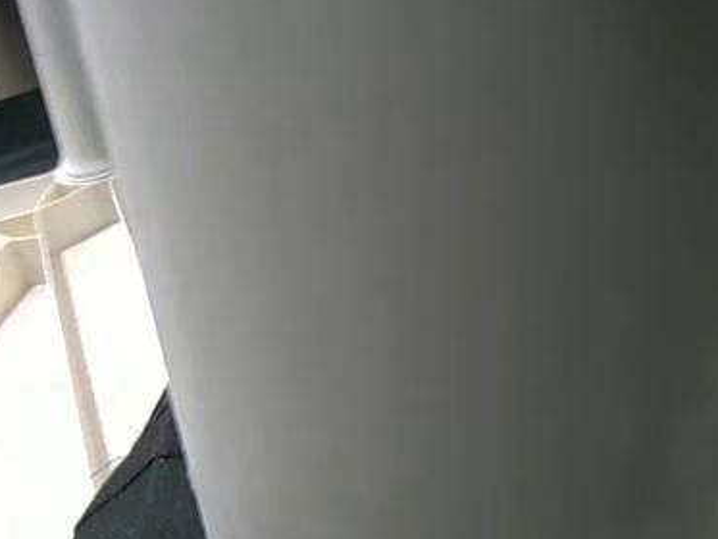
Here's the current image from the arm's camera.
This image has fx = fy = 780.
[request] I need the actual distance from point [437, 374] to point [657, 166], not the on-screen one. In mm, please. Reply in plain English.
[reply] The Euclidean distance from point [437, 374] to point [657, 166] measures 17 millimeters.
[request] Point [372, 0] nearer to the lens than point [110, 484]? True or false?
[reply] True.
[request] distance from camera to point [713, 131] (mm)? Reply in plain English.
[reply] The range from the camera to point [713, 131] is 38 millimeters.
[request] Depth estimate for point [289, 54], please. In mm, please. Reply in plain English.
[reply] Point [289, 54] has a depth from the camera of 37 millimeters.
